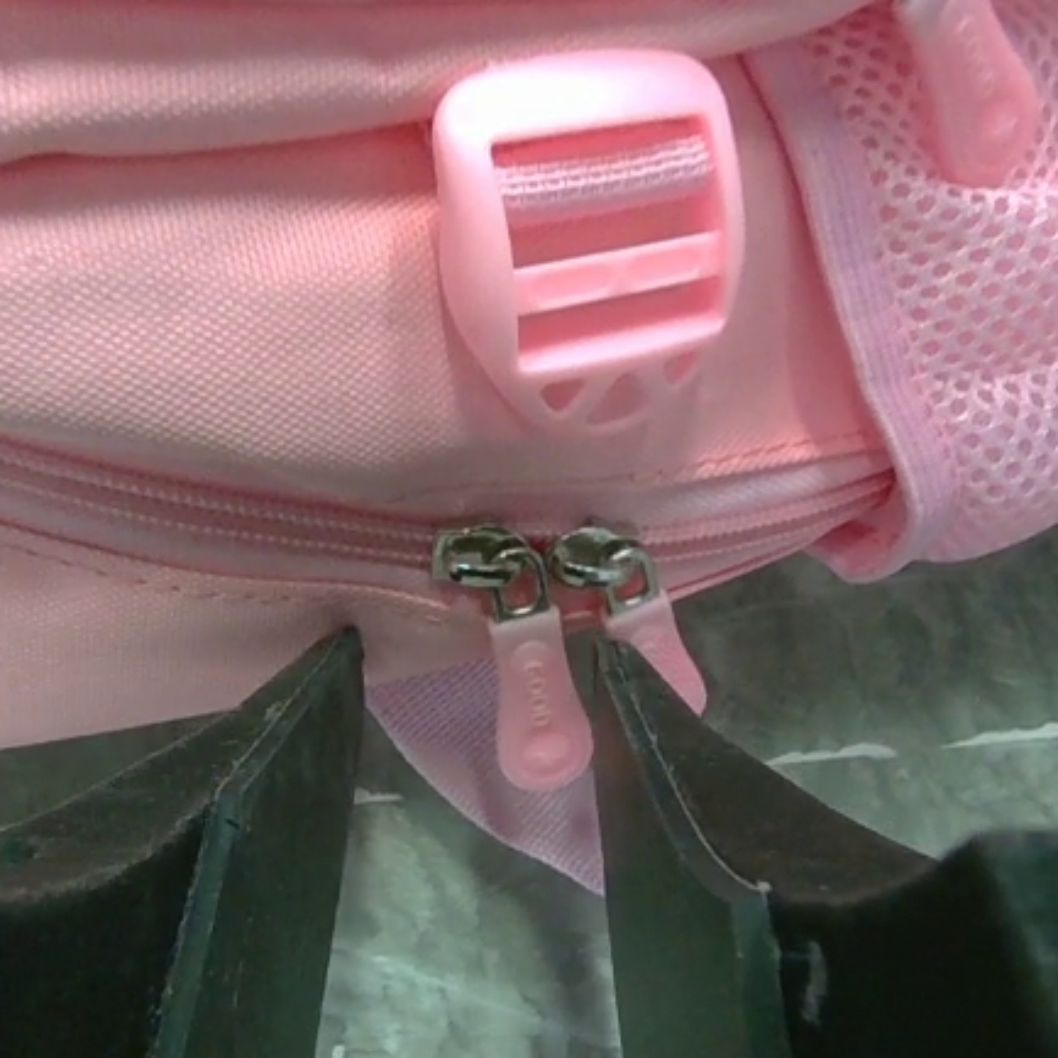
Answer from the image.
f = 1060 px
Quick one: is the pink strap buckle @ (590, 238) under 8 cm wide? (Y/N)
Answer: Y
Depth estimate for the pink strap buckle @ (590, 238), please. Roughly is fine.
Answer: 11 cm
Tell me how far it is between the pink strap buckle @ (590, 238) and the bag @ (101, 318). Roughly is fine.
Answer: 5 cm
